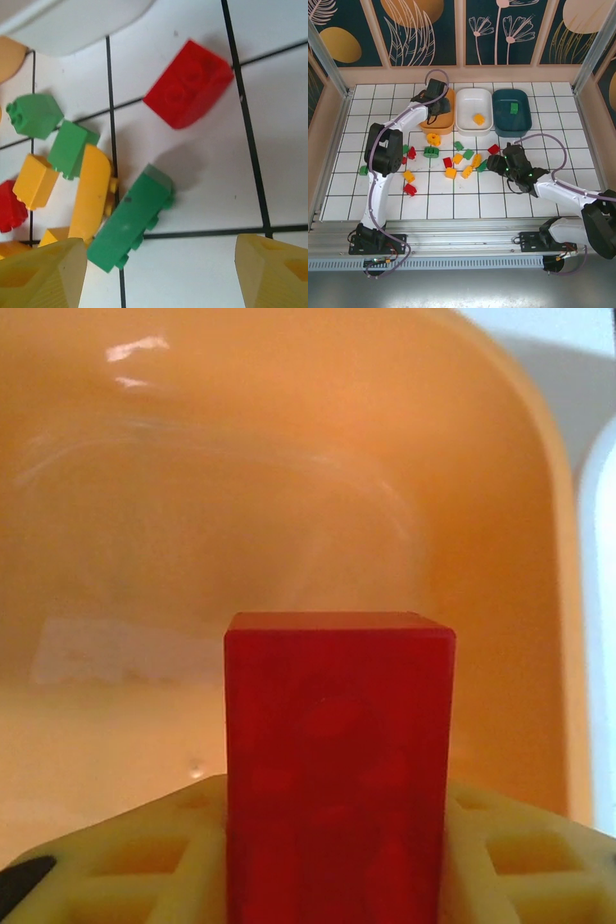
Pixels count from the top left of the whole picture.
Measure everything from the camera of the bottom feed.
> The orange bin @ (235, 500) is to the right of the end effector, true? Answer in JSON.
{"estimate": false}
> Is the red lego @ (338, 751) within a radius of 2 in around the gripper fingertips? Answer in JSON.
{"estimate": true}
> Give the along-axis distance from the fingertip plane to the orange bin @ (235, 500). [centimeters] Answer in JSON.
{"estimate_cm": 9.9}
